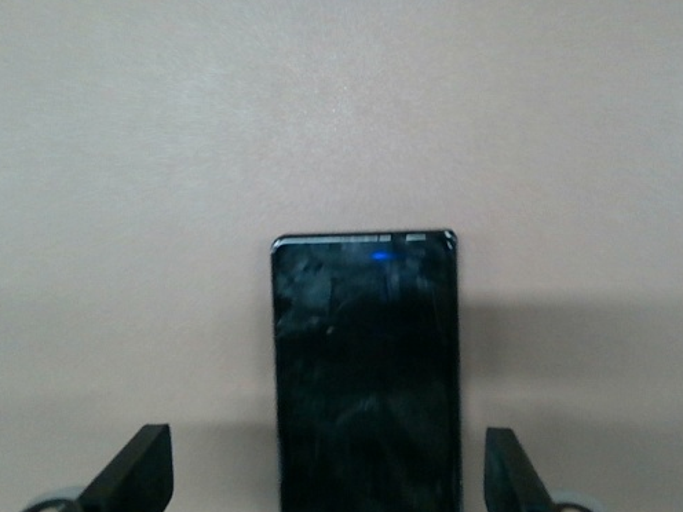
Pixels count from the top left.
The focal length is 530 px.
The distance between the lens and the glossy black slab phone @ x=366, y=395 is 7.8 in.
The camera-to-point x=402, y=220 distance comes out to 8.1 in.
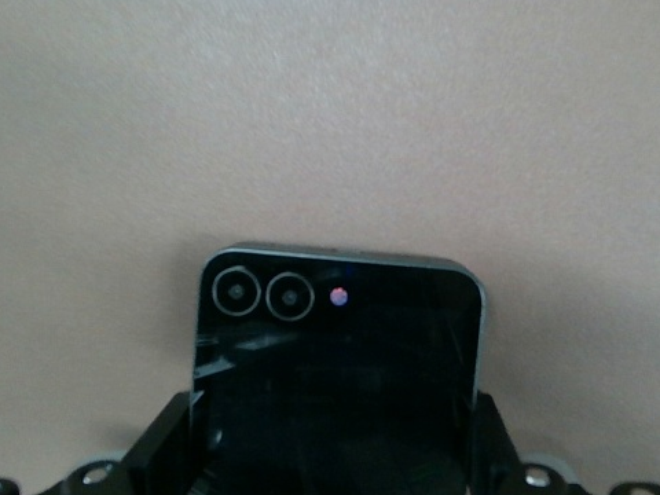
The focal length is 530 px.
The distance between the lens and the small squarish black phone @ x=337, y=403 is 5.4 in.
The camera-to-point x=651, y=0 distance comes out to 5.1 in.
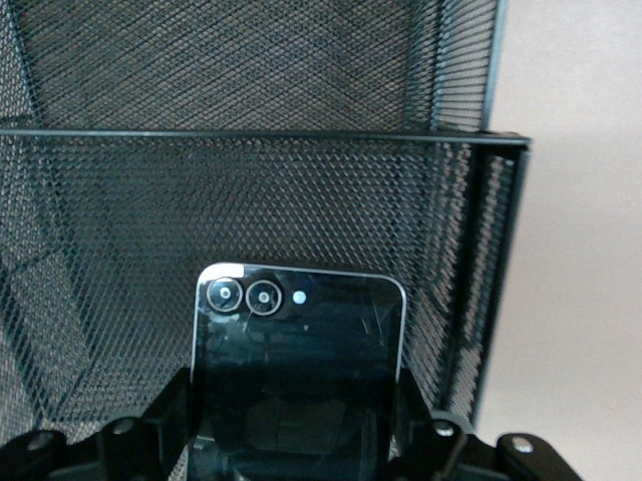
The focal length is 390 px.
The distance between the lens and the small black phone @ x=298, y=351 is 5.3 in.
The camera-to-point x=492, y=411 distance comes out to 13.5 in.
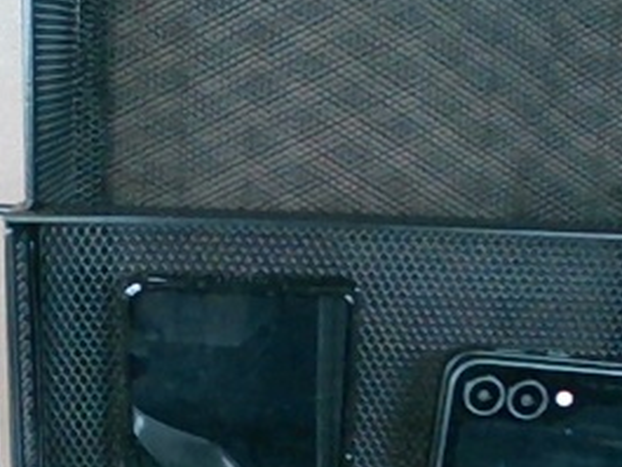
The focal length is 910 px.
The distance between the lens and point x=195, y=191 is 15.5 in.
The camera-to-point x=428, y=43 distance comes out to 15.5 in.
